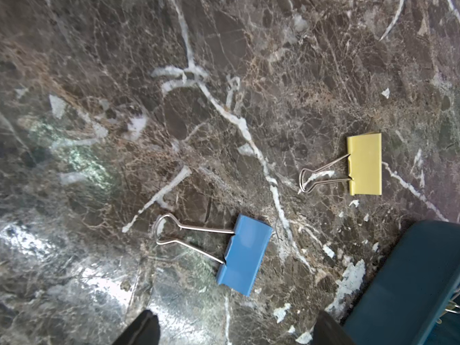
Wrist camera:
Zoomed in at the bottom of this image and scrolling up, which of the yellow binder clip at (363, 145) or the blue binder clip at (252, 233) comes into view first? The blue binder clip.
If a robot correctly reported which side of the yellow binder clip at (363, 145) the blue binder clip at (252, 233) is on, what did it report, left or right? Left.
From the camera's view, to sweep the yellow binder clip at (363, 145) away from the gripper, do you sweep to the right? Yes.
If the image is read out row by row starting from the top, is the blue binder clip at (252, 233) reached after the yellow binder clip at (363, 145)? Yes.
